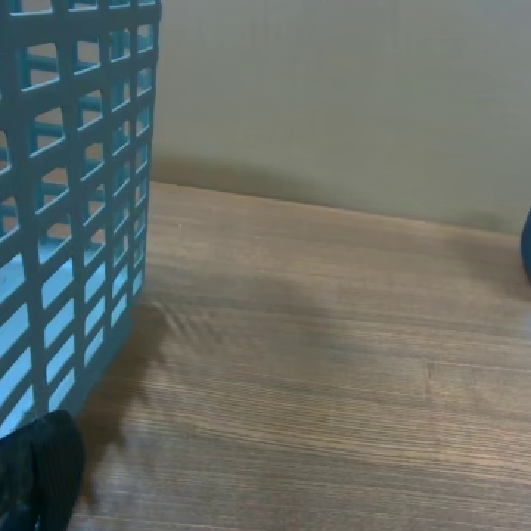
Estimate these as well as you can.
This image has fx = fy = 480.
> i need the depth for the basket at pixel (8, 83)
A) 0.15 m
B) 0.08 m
A
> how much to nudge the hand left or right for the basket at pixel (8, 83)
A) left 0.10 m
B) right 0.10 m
A
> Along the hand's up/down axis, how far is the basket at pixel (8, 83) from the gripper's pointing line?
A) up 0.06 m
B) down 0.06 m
A
